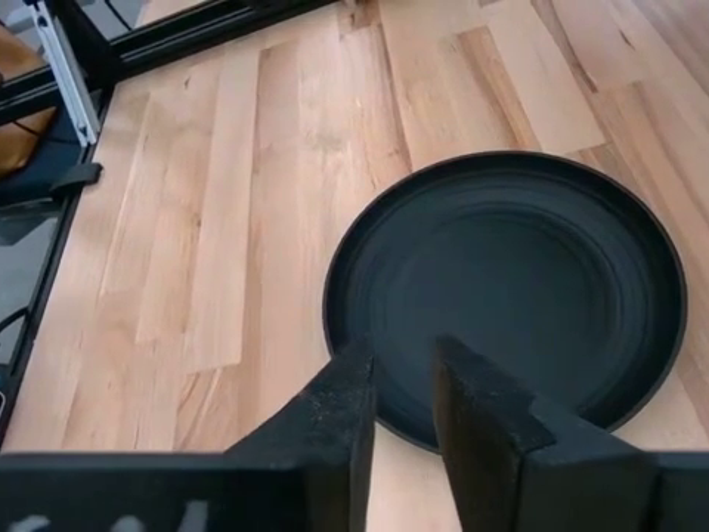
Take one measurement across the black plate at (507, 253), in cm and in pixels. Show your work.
Real size ≈ 19.3 cm
Edges: (324, 316), (683, 274)
Apparent size = sqrt((683 - 324)^2 + (316 - 274)^2) = 361 px
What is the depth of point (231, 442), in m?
0.296
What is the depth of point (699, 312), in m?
0.255
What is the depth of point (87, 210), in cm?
46.8
